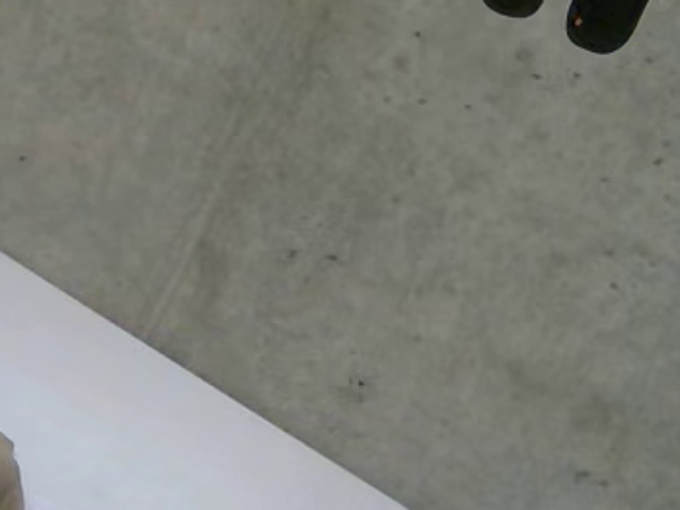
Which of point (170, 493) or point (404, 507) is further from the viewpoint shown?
point (404, 507)

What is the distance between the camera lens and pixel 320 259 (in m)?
0.72

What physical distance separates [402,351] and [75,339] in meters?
0.30

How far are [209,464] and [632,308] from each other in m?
0.37

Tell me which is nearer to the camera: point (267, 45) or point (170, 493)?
point (170, 493)

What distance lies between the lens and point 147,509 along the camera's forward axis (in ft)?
1.65

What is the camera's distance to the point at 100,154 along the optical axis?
76.2cm

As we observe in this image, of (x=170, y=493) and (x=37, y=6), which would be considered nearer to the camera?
(x=170, y=493)

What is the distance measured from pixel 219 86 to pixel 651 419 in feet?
1.58

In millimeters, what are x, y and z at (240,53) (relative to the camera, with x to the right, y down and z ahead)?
(-95, -193, 721)

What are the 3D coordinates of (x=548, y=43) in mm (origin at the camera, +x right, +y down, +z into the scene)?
(176, -180, 658)

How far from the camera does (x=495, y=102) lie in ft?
2.20

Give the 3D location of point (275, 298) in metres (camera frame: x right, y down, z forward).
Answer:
(-0.061, 0.041, 0.729)

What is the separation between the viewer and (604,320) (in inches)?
26.13

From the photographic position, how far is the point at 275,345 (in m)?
0.73

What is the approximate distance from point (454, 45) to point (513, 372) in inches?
11.41

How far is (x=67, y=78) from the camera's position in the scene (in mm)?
766

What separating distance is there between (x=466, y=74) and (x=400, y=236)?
0.15 metres

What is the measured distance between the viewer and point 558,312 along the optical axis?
0.67 metres

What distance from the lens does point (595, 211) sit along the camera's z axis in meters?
0.66

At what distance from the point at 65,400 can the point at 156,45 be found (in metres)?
0.36
